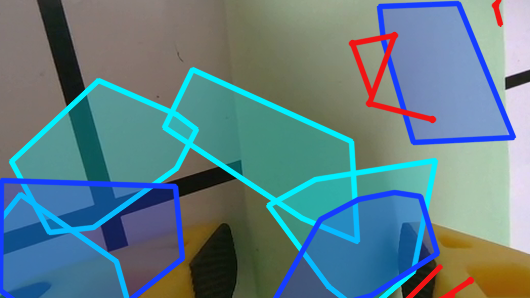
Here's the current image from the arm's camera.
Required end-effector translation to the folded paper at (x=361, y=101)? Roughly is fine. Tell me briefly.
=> Should be 0in to the right, 1in up and 1in forward.
